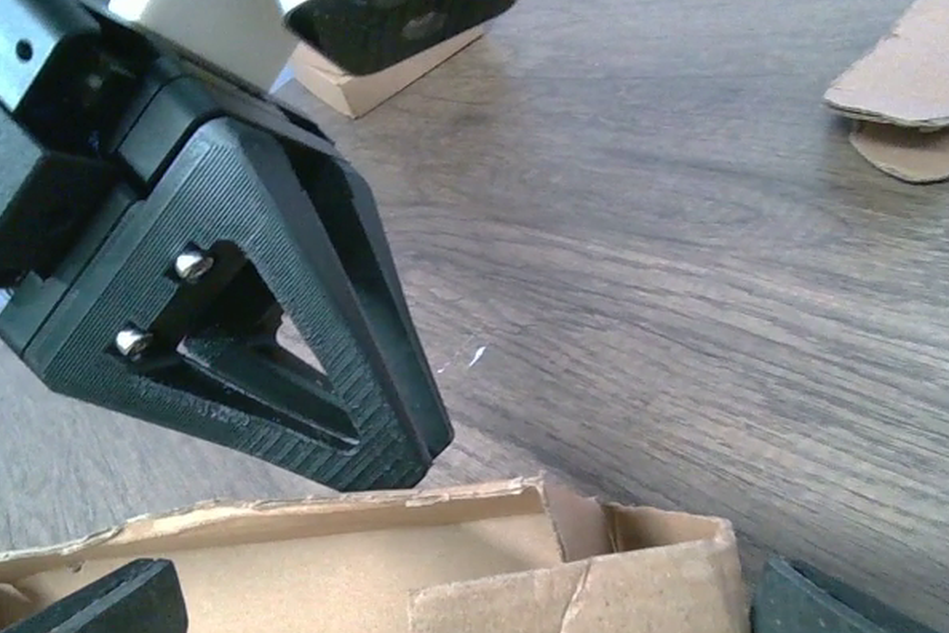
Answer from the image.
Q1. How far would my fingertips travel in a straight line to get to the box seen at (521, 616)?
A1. 9 millimeters

